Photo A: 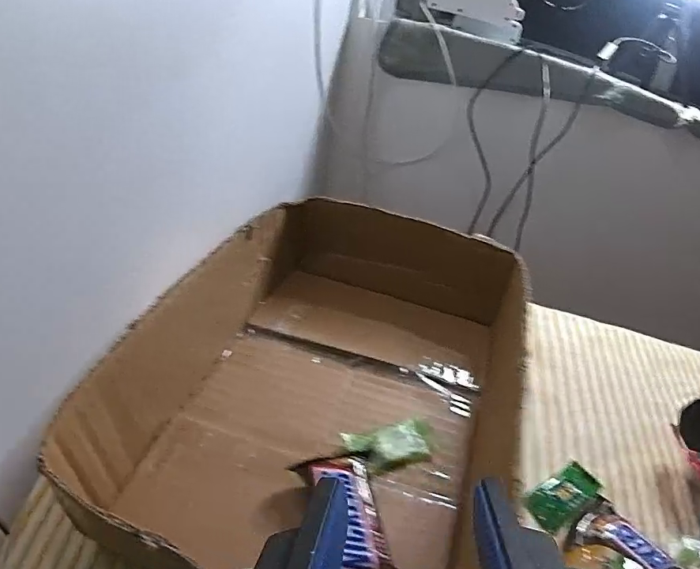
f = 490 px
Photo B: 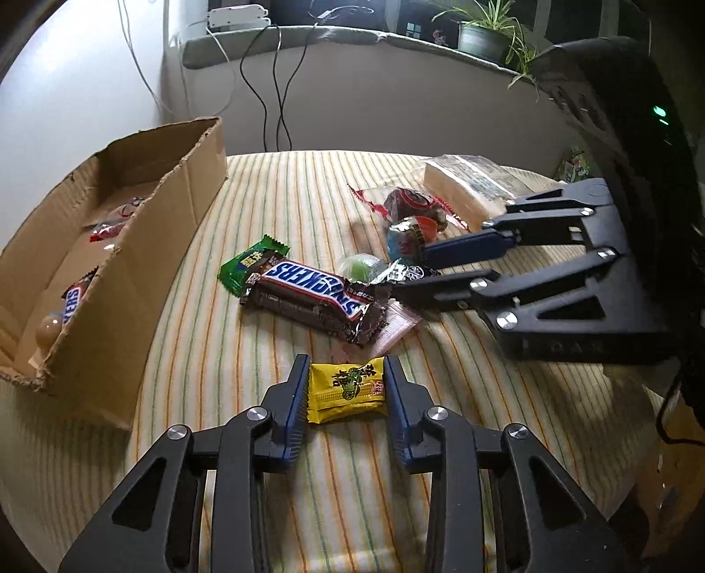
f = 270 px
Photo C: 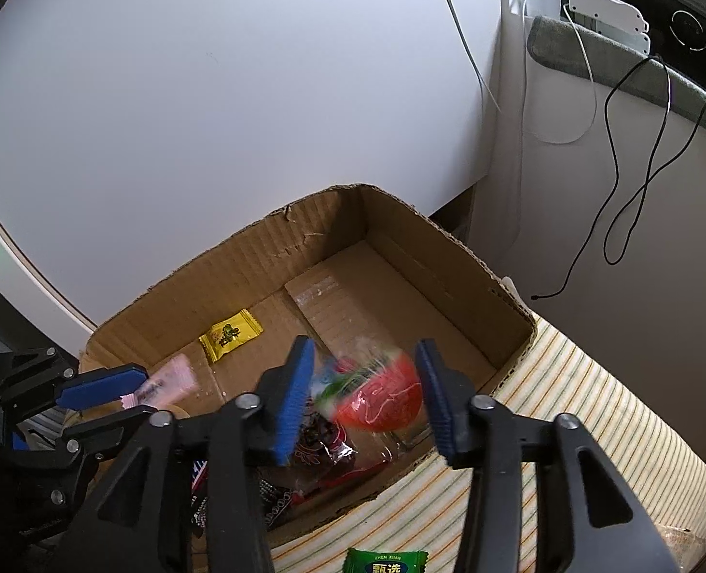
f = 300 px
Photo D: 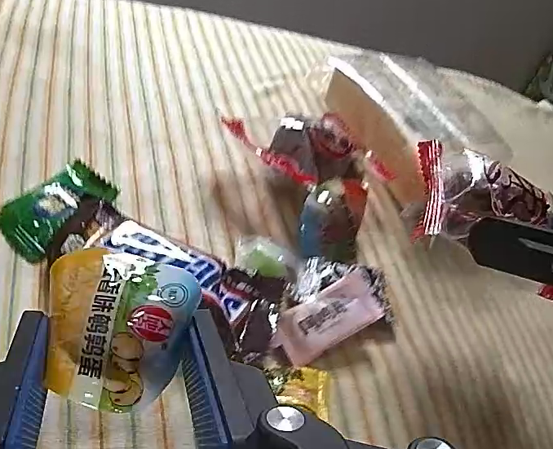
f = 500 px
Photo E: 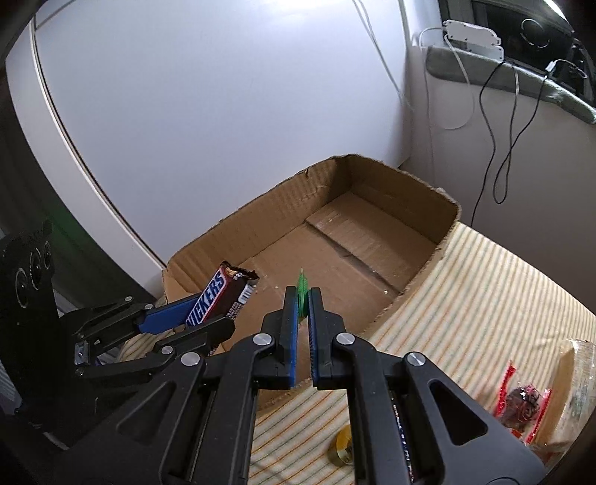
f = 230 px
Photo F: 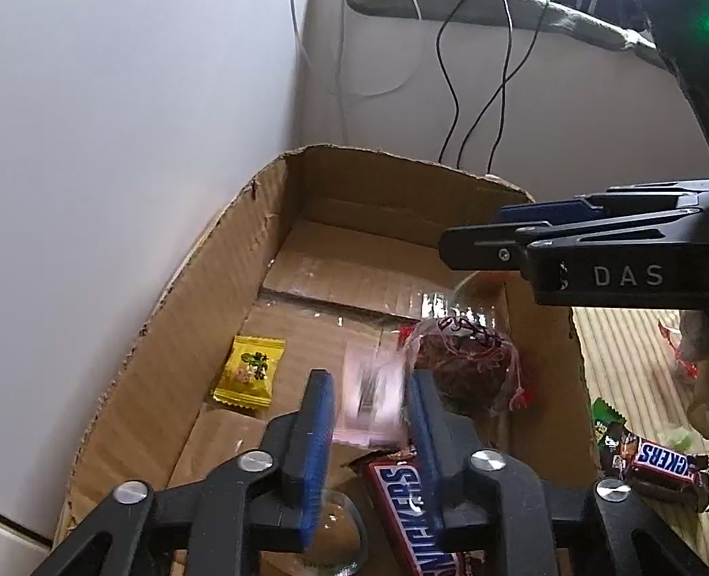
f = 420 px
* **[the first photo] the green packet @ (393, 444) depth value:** 23.1 centimetres.
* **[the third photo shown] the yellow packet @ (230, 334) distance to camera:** 20.2 centimetres.
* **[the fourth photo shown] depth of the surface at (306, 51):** 34.8 centimetres.
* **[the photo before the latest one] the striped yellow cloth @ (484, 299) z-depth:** 16.5 centimetres.
